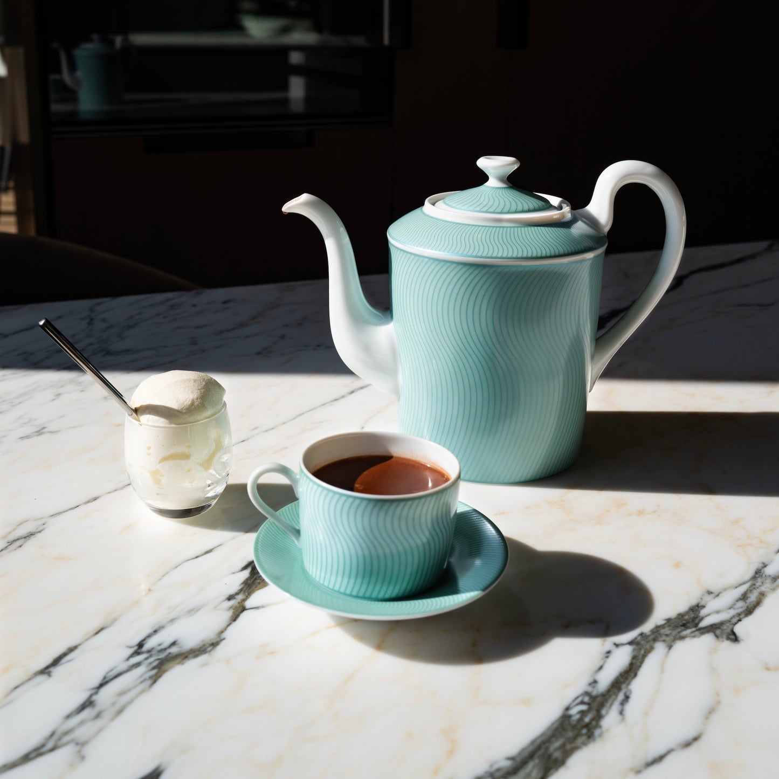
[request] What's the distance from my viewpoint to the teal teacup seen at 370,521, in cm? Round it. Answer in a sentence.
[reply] Looking through the camera, the teal teacup seen at 370,521 is about 76 cm away.
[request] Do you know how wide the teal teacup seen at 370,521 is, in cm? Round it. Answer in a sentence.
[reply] Edge to edge, the teal teacup seen at 370,521 spans 9 cm.
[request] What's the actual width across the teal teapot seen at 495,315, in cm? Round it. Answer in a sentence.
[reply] The span of the teal teapot seen at 495,315 from edge to edge is 23 cm.
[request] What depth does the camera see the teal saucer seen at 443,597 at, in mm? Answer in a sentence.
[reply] Measured from the camera, the teal saucer seen at 443,597 is 776 mm away.
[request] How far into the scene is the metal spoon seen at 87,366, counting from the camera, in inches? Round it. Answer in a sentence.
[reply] Looking through the camera, the metal spoon seen at 87,366 is about 34 in away.
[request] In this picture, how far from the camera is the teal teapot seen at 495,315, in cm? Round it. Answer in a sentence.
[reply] The teal teapot seen at 495,315 appears at a camera distance of 88 cm.
